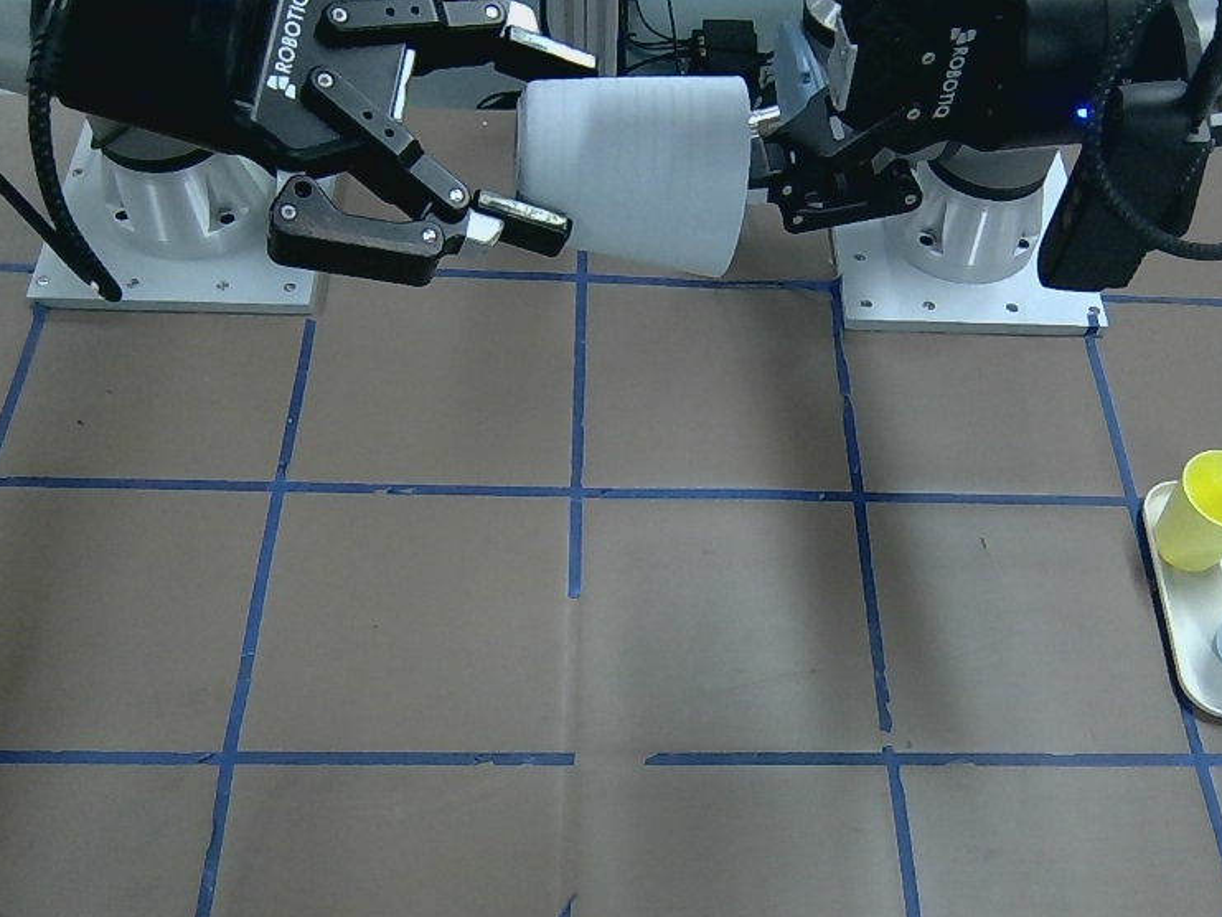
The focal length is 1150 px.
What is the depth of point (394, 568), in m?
0.932
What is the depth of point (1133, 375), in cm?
106.2
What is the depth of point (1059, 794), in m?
0.858
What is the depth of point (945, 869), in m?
0.824
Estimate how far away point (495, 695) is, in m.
0.872
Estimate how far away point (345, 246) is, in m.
0.403
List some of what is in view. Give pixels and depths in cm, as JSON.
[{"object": "yellow plastic cup", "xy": [1219, 502], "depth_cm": 94.5}]
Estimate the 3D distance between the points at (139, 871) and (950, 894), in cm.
56.8
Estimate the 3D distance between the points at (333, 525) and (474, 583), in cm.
13.0
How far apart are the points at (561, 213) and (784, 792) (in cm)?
52.1
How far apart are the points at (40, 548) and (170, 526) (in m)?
0.099
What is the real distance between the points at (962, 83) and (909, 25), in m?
0.043
